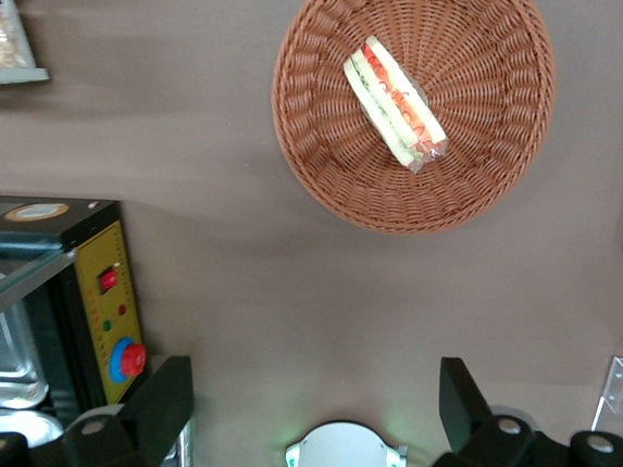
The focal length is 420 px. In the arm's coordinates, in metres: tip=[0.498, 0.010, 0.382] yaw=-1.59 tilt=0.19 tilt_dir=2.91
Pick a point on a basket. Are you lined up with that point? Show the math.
Basket: pixel (325, 168)
Spot straight below the gripper: (350, 167)
Offset right in the picture: about -0.029 m
Offset up in the picture: about 0.001 m
Picture right, in the arm's axes = (cos(yaw), sin(yaw)) = (cos(-1.59), sin(-1.59)) = (-0.019, -1.000)
Picture up, in the arm's axes = (-sin(yaw), cos(yaw)) = (1.000, -0.019)
Move = offset right * picture right + offset up * picture up = -0.029 * (-0.019, -1.000) + 0.001 * (1.000, -0.019) = (0.002, 0.029) m
Target = tip + move = (0.498, 0.010) + (0.002, 0.029) = (0.500, 0.039) m
Length of the move = sqrt(0.002^2 + 0.029^2) = 0.029 m
Lined up (within 0.02 m)? 0.029 >= 0.02, so no
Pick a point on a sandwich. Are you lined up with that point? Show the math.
Sandwich: pixel (393, 104)
Spot straight below the gripper: (350, 167)
Offset right in the picture: about 0.044 m
Offset up in the picture: about 0.079 m
Picture right, in the arm's axes = (cos(yaw), sin(yaw)) = (cos(-1.59), sin(-1.59)) = (-0.019, -1.000)
Picture up, in the arm's axes = (-sin(yaw), cos(yaw)) = (1.000, -0.019)
Move = offset right * picture right + offset up * picture up = 0.044 * (-0.019, -1.000) + 0.079 * (1.000, -0.019) = (0.078, -0.046) m
Target = tip + move = (0.498, 0.010) + (0.078, -0.046) = (0.576, -0.036) m
Length of the move = sqrt(0.078^2 + (-0.046)^2) = 0.091 m
Lined up (within 0.02 m)? 0.091 >= 0.02, so no
